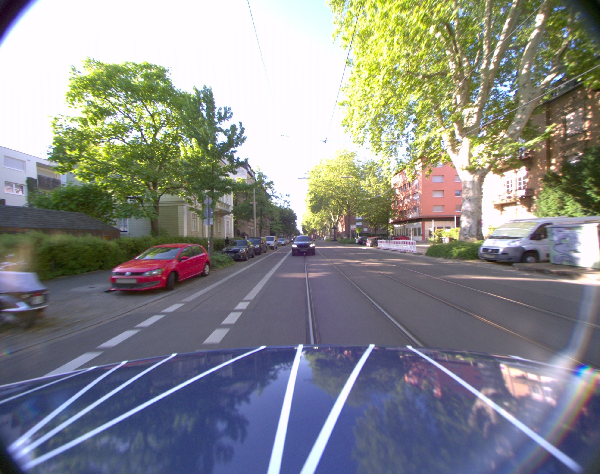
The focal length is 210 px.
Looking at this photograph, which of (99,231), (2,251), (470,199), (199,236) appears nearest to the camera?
(2,251)

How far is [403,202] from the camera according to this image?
154 feet

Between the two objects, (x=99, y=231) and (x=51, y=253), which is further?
(x=99, y=231)

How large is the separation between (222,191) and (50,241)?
677 cm

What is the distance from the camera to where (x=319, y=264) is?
12870 mm

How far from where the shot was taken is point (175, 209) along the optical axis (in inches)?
757

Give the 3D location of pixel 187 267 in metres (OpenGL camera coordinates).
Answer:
(-4.10, -1.01, -7.59)

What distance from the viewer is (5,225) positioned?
775cm

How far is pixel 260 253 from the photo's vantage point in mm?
20387

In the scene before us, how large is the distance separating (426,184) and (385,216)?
31.5ft

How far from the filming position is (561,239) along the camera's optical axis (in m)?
7.68

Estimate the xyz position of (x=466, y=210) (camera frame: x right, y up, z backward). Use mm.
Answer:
(10749, 1879, -13710)

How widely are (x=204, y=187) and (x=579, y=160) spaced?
25.2 meters

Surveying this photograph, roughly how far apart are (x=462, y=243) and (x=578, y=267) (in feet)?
21.2

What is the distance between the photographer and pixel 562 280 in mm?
7213

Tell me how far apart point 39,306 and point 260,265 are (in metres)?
9.74

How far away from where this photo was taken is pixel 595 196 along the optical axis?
12.9 meters

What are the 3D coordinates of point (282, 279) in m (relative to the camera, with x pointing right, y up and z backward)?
(-0.75, -1.60, -8.43)

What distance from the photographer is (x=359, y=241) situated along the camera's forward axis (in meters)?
37.2

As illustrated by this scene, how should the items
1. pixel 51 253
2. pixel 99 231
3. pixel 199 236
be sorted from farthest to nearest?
pixel 199 236 → pixel 99 231 → pixel 51 253

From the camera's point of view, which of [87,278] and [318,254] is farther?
[318,254]

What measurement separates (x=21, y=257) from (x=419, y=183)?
47307 millimetres
